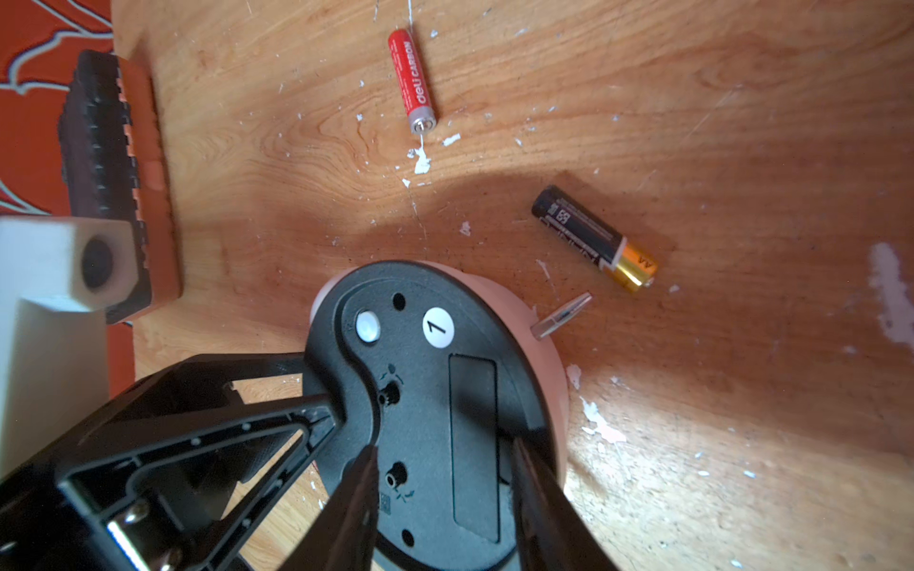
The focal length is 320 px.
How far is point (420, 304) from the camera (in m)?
0.114
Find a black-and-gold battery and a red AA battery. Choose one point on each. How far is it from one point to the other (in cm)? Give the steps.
Black-and-gold battery: at (601, 242), depth: about 11.6 cm
Red AA battery: at (414, 90), depth: about 15.9 cm
Gap in the image plane: about 10.4 cm
Depth gap = 15.9 - 11.6 = 4.3 cm
Straight-line distance = sqrt(gap in the image plane^2 + depth gap^2) = sqrt(10.4^2 + 4.3^2) = 11.3 cm
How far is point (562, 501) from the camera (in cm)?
7.1
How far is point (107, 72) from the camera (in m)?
0.349
